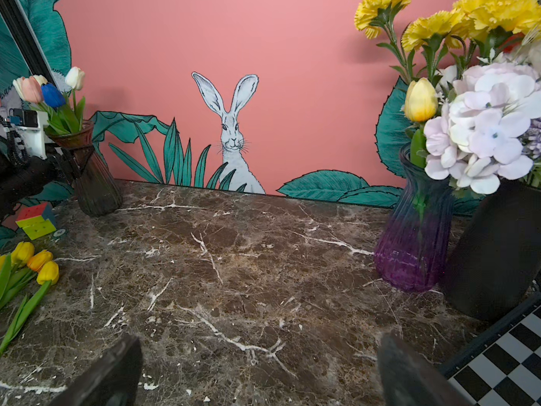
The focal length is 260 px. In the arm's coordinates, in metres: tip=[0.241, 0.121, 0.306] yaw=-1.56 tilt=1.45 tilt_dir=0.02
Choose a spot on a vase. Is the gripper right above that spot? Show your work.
Vase: at (410, 253)
Where the gripper would land: below the image
Offset right in the image ≈ 0.225 m
Offset up in the image ≈ 0.250 m
Image right, in the arm's axes = (cos(yaw), sin(yaw)) = (cos(-1.56), sin(-1.56)) = (0.011, -1.000)
Image up, in the arm's axes = (-sin(yaw), cos(yaw)) = (1.000, 0.011)
Move = offset right * image right + offset up * image up = 0.225 * (0.011, -1.000) + 0.250 * (1.000, 0.011) = (0.252, -0.222) m
Goal = tip + move = (0.241, 0.121) + (0.252, -0.222) = (0.493, -0.101) m
Length of the move = sqrt(0.252^2 + (-0.222)^2) = 0.336 m
Lined up (within 0.02 m)? 0.336 >= 0.02, so no
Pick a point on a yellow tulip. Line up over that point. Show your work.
Yellow tulip: at (420, 101)
Where the gripper would land: below the image
Offset right in the image ≈ 0.186 m
Offset up in the image ≈ 0.254 m
Image right, in the arm's axes = (cos(yaw), sin(yaw)) = (cos(-1.56), sin(-1.56)) = (0.011, -1.000)
Image up, in the arm's axes = (-sin(yaw), cos(yaw)) = (1.000, 0.011)
Move = offset right * image right + offset up * image up = 0.186 * (0.011, -1.000) + 0.254 * (1.000, 0.011) = (0.256, -0.183) m
Goal = tip + move = (0.241, 0.121) + (0.256, -0.183) = (0.497, -0.062) m
Length of the move = sqrt(0.256^2 + (-0.183)^2) = 0.315 m
Lined up before the move (within 0.02 m)? 0.315 >= 0.02, so no
